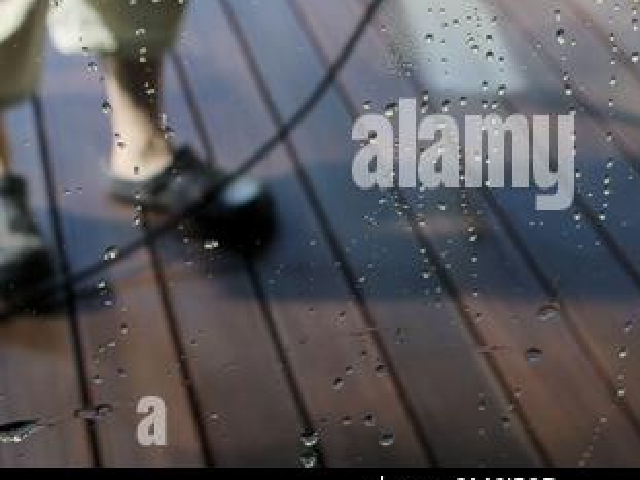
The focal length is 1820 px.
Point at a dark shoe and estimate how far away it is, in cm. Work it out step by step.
Pixel: (194, 186)
Opposite edges: (110, 178), (272, 221)
Size in pixels = √((272 − 110)² + (221 − 178)²) = 168 px
Real size ≈ 27.0 cm
Distance = focal length × real size ÷ size in pixels = 1820 × 27.0 ÷ 168 = 292.5 cm
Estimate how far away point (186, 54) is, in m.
2.856
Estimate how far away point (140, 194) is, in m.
2.906
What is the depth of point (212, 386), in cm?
298.3
